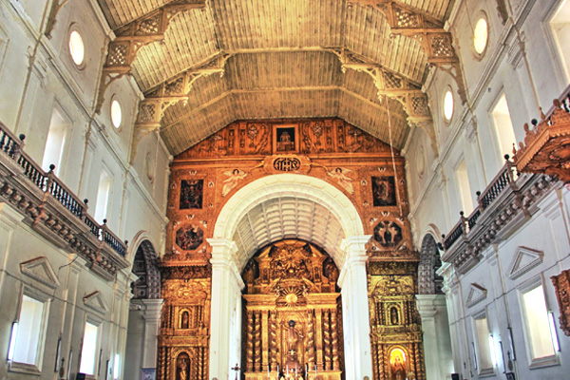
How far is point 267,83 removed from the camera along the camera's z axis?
21.8m

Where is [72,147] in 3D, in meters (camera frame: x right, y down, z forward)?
(-5.55, -1.11, 13.37)

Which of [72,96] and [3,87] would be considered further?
[72,96]

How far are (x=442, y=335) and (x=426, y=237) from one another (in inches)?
167

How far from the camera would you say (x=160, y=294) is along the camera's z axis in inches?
837

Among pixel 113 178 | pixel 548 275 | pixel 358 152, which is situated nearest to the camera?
pixel 548 275

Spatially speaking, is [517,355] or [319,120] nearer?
[517,355]

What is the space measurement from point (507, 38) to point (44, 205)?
1065 cm

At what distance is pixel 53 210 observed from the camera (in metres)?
11.1

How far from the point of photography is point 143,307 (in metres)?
21.0

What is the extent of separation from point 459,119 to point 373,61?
529 centimetres

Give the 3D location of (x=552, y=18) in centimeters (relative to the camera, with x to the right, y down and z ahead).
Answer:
(500, -321, 956)

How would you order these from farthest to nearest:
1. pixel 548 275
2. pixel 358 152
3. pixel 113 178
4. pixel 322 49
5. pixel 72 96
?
pixel 358 152 > pixel 322 49 > pixel 113 178 > pixel 72 96 > pixel 548 275

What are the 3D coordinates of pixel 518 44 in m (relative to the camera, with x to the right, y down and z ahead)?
(4.97, -3.11, 10.89)

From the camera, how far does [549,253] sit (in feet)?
32.1

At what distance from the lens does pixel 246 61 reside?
67.9ft

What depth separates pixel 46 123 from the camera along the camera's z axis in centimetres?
1191

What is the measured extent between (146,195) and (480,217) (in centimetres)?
1238

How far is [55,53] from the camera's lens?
1209 cm

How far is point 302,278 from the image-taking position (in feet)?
95.0

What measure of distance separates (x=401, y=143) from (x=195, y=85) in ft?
30.2

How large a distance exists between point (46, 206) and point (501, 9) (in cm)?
1079

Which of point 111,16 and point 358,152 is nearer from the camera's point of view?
point 111,16
